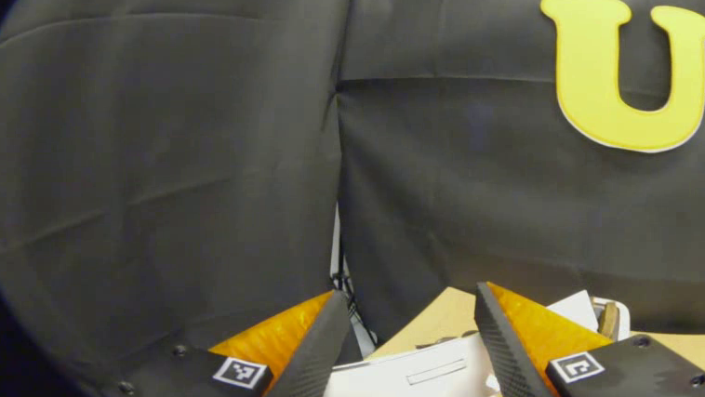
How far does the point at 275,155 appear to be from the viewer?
72.3 centimetres

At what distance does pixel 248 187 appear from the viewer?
27.31 inches

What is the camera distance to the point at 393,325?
3.264 ft

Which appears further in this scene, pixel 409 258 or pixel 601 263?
pixel 409 258

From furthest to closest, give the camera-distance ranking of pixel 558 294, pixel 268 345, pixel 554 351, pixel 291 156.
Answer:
1. pixel 291 156
2. pixel 558 294
3. pixel 268 345
4. pixel 554 351

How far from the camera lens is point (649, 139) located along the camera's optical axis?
1.023 feet

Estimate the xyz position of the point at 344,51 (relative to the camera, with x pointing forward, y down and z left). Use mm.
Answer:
(760, -474, 39)

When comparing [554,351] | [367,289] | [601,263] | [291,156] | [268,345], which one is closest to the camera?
[554,351]

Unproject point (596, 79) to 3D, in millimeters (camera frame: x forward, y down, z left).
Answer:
(352, -232, -425)

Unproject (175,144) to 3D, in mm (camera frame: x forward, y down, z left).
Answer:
(530, -110, 373)

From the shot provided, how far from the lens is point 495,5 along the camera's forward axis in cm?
44.5

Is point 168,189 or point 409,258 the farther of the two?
point 409,258

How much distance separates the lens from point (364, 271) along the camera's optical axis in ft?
3.22

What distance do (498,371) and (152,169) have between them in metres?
0.64

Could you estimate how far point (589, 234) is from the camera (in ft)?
1.48

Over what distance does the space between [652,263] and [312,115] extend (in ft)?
3.00

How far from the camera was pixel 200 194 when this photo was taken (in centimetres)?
60.6

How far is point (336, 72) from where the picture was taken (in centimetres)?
78.7

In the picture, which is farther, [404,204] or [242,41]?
[404,204]

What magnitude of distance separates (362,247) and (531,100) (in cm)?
69.0

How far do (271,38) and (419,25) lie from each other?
1.205ft

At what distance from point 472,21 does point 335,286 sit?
1.00 metres

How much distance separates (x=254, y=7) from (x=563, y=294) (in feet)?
3.42
